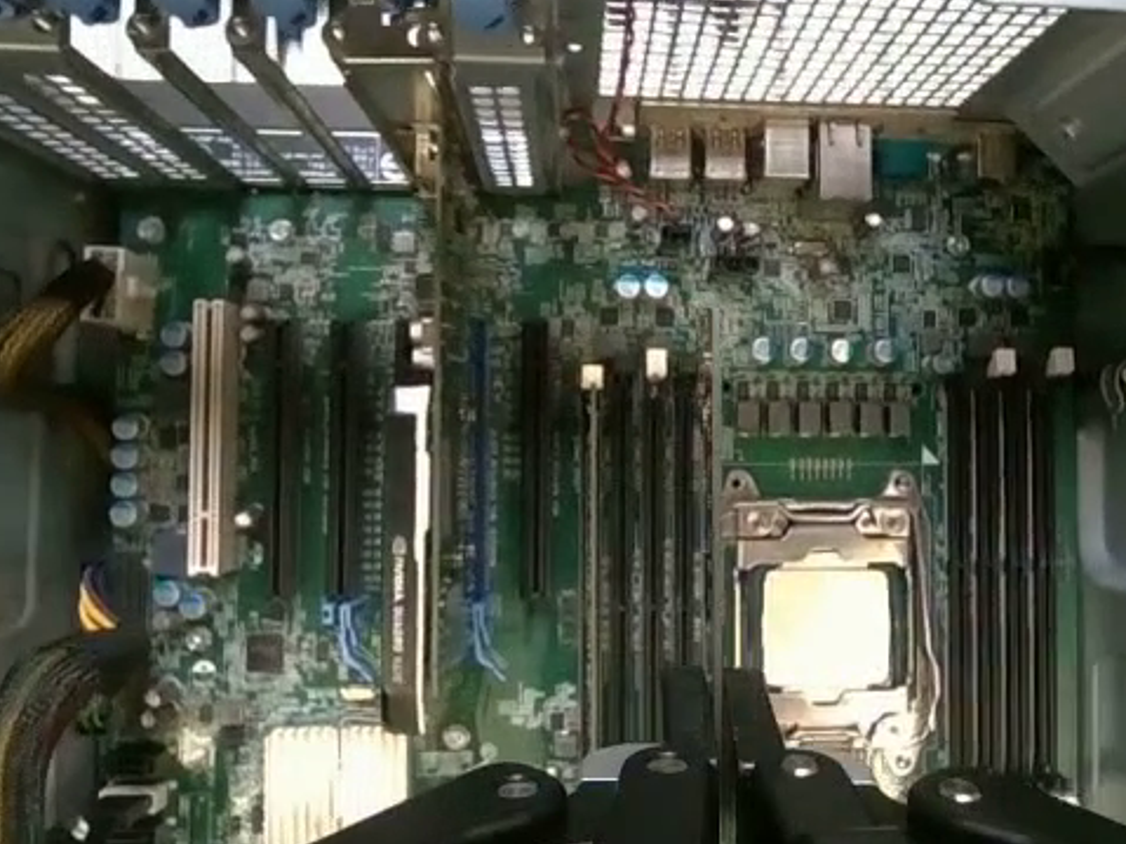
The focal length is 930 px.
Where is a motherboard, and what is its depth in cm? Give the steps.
Location: (532, 454)
Opposite edges: (116, 551), (1053, 495)
Size in pixels = √((1053 - 116)² + (551 - 495)²) = 939 px
True size ≈ 31.1 cm
Distance from the camera = focal length · true size / size in pixels = 930 · 31.1 / 939 = 30.8 cm
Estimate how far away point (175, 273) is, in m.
0.300
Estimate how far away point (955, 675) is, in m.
0.311
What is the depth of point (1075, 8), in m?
0.186
